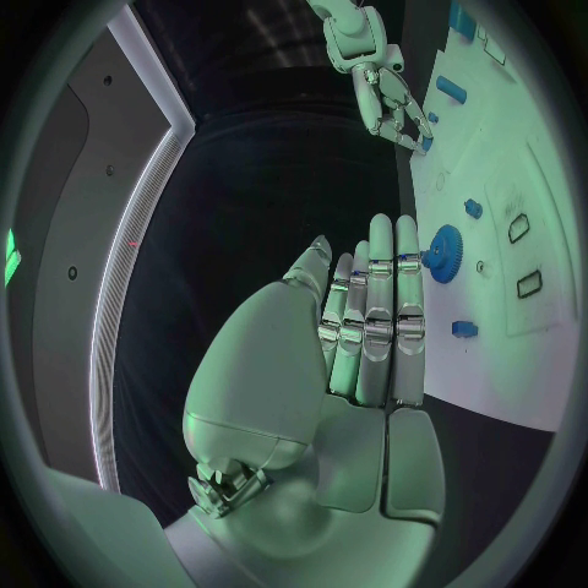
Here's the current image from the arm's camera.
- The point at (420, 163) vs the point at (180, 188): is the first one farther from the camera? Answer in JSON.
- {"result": false}
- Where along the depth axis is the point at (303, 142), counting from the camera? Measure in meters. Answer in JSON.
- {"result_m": 0.740}
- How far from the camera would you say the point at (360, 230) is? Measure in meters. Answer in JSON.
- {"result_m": 0.601}
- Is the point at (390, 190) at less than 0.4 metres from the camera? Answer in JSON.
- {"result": false}
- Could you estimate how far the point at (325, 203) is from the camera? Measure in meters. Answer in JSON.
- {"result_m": 0.652}
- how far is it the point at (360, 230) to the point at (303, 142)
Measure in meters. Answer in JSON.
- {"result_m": 0.511}
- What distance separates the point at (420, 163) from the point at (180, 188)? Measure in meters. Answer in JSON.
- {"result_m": 1.413}
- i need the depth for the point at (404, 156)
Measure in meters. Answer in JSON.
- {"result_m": 0.304}
